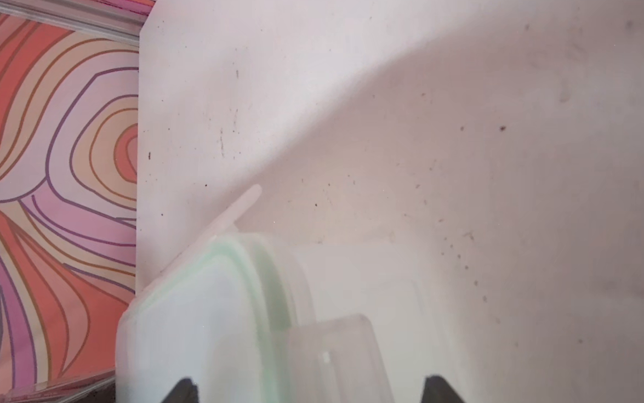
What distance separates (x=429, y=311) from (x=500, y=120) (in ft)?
0.215

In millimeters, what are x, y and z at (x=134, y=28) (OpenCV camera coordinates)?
(-294, -253, 557)

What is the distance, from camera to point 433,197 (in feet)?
0.444

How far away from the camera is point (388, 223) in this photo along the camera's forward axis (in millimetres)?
152

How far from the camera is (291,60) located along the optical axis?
213 mm

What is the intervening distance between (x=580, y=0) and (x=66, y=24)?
639mm

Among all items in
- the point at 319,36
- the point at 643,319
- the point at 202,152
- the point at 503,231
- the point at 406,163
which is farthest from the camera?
the point at 202,152

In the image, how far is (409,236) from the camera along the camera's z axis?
14.4cm

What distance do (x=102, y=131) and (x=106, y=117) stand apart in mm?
22

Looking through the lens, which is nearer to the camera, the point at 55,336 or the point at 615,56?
the point at 615,56

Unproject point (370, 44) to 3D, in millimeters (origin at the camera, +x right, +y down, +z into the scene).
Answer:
(21, -65, 161)

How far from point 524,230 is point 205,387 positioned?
0.121 metres

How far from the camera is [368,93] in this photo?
0.533 ft

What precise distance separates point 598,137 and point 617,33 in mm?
24

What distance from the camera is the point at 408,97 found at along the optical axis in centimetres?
14.5

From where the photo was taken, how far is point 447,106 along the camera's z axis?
13.1 cm

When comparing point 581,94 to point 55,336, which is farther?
point 55,336

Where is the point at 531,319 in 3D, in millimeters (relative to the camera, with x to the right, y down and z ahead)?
(60, 31, 109)

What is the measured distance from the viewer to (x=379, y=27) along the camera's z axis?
15.8 centimetres

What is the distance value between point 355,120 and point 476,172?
0.208 feet

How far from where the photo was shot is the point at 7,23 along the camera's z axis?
0.478m

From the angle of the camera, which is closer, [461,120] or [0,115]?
[461,120]

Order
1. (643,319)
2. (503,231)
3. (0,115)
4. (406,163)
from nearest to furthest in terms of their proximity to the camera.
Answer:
(643,319)
(503,231)
(406,163)
(0,115)
